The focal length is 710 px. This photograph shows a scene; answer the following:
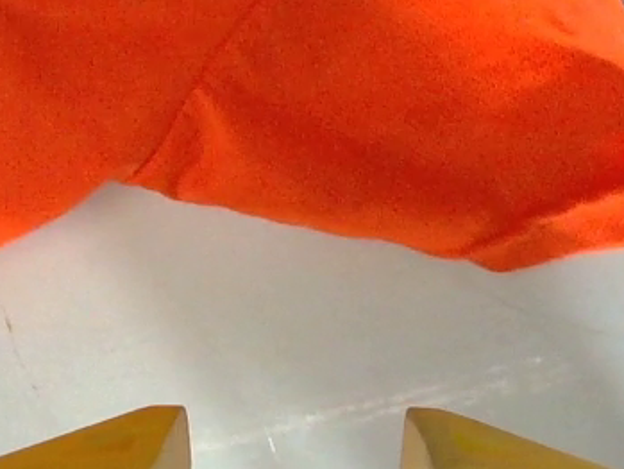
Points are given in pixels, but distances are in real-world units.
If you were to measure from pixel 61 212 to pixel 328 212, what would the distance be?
8.3 cm

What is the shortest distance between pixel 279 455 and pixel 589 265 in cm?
11.0

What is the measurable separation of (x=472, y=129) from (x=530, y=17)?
0.103ft

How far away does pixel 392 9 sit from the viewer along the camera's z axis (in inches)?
7.09

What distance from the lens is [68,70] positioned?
20.4cm

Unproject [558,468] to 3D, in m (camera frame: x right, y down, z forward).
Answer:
(0.026, 0.024, 0.076)

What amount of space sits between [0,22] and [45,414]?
13.1 centimetres

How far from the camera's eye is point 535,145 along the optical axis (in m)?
0.184

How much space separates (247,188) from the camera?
0.661 ft

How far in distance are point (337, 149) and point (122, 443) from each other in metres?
0.124

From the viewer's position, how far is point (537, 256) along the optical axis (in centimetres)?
19.0

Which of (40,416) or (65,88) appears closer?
(65,88)

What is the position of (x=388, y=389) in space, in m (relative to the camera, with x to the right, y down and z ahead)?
(0.023, 0.046, 0.213)

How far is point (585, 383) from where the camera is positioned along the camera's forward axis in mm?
200

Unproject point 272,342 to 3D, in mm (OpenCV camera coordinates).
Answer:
(-12, 33, 217)

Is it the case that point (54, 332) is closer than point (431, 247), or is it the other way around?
point (431, 247)

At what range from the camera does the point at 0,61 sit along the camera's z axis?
0.208 m

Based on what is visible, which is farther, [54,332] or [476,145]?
[54,332]

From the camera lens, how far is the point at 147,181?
0.675 ft

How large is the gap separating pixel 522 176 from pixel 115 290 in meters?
0.128

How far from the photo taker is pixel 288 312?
213mm
